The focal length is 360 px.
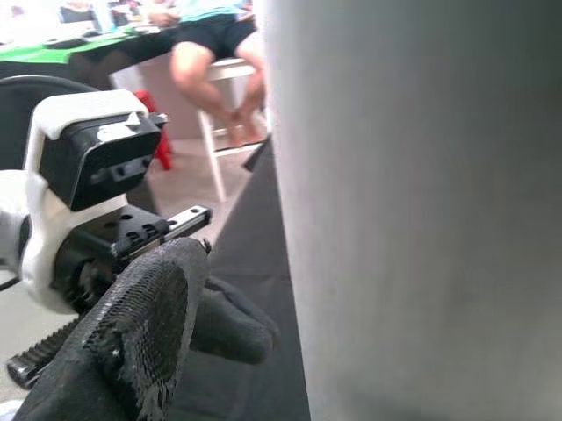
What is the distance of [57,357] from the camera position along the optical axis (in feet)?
0.20

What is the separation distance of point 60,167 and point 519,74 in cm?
14.9

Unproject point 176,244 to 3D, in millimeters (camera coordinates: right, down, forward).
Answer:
(-28, 9, 94)

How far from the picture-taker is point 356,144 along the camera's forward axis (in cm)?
7.7

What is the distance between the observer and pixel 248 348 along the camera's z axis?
0.14m

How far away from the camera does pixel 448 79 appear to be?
0.07m

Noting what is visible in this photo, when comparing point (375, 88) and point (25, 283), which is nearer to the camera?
point (375, 88)

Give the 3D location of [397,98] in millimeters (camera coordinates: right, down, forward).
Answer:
(22, -22, 71)

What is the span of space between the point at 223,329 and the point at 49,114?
0.339 feet

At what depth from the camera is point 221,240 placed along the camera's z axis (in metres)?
0.37

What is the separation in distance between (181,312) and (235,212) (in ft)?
1.09

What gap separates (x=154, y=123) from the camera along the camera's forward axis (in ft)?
0.51

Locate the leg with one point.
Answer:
[421, 211]

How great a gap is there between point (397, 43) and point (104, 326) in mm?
74

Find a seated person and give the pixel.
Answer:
(212,53)

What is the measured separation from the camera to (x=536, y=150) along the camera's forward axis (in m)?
0.07

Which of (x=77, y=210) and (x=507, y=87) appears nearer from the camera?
(x=507, y=87)

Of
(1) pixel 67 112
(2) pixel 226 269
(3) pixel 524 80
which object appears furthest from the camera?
(2) pixel 226 269

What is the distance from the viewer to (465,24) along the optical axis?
62 mm
